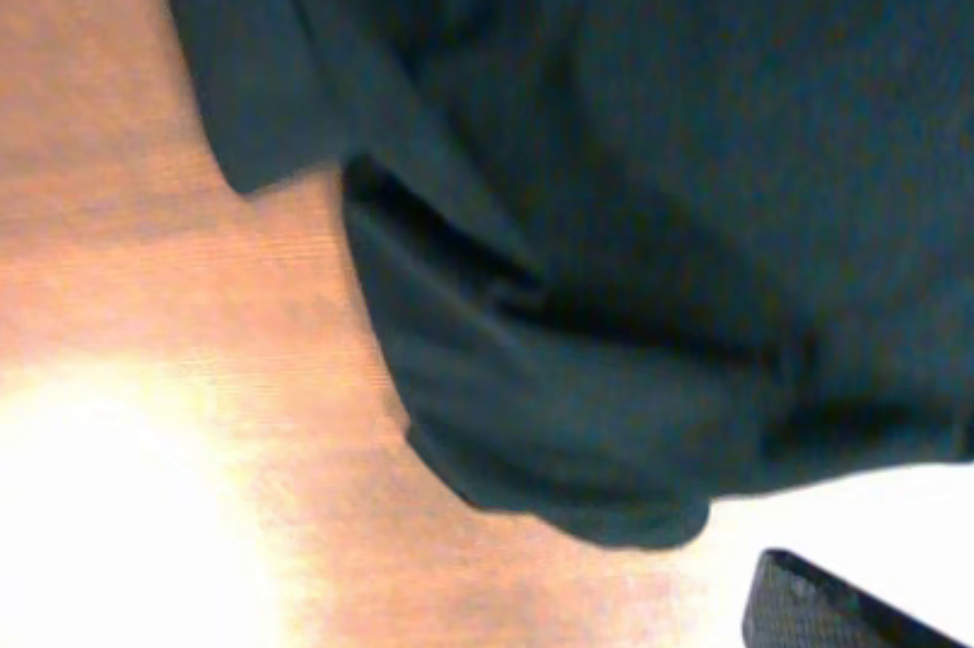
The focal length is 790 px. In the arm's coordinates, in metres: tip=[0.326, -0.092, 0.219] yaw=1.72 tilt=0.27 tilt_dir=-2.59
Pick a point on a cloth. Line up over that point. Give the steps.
Cloth: pixel (722, 121)
Spot straight below the gripper: (428, 293)
Gap right in the image ~ 0.107 m
Gap up in the image ~ 0.065 m
Image right, in the arm's axes = (cos(yaw), sin(yaw)) = (cos(1.72), sin(1.72)) = (-0.149, 0.989)
Image up, in the arm's axes = (-sin(yaw), cos(yaw)) = (-0.989, -0.149)
Move = gap right * image right + gap up * image up = 0.107 * (-0.149, 0.989) + 0.065 * (-0.989, -0.149) = (-0.080, 0.096) m
Target = tip + move = (0.326, -0.092) + (-0.080, 0.096) = (0.246, 0.004) m
Length of the move = sqrt((-0.080)**2 + 0.096**2) = 0.125 m
Already lined up (within 0.02 m)? 0.125 >= 0.02, so no
